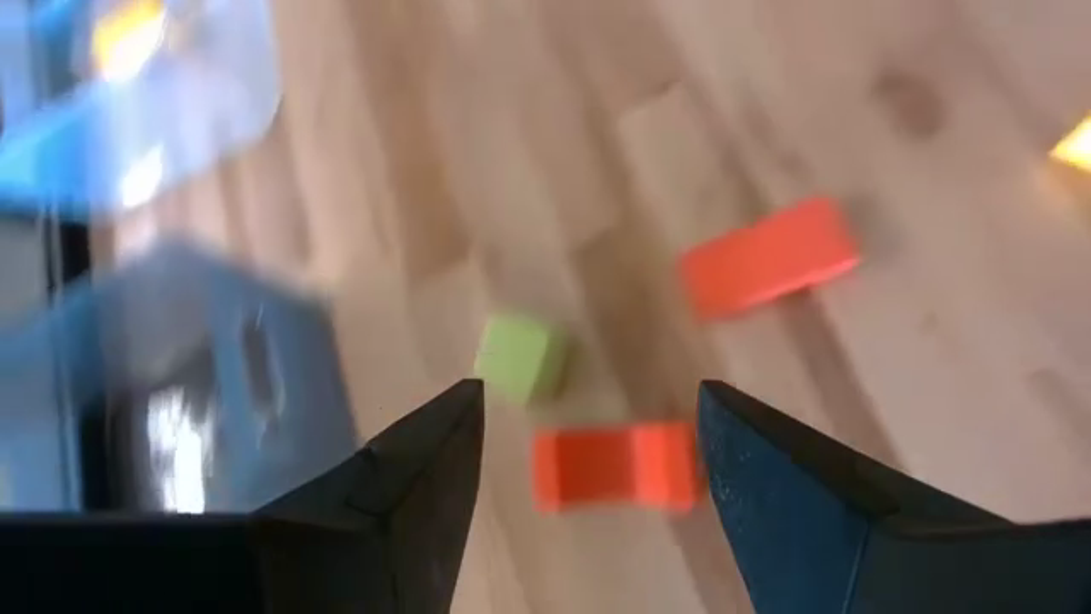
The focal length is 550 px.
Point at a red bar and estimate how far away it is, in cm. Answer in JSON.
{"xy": [766, 258], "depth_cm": 21.1}
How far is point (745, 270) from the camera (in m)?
0.21
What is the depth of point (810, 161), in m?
0.23
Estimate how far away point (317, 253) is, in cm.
31.3
